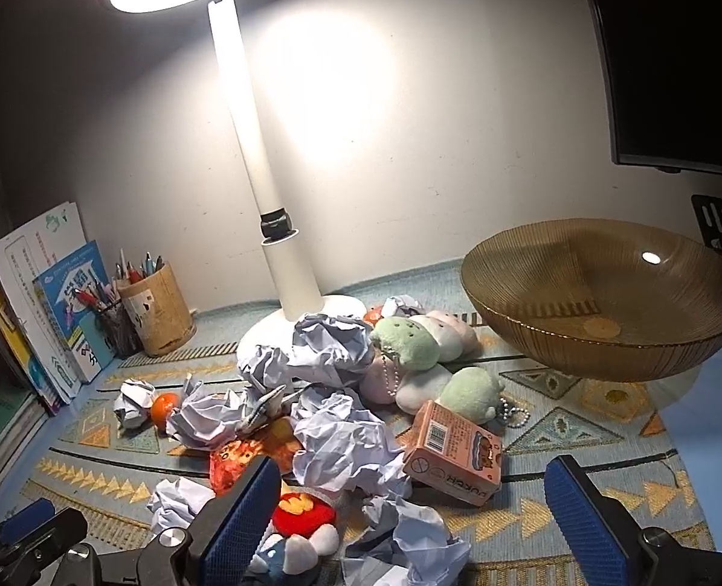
Operator: In this picture, how far from the camera is the pink box near (453, 463) in cm?
Robot: around 17.9 cm
Operator: closer one? the bowl near (604, 299) / the spot at pixel (692, 512)
Robot: the spot at pixel (692, 512)
Operator: Work out how far the pink box near (453, 463) is from the plush doll near (298, 524). (in cm)
Robot: around 9.4 cm
Operator: Assess if the plush doll near (298, 524) is at a larger distance from the camera than the lamp near (284, 269). True or false?
Robot: false
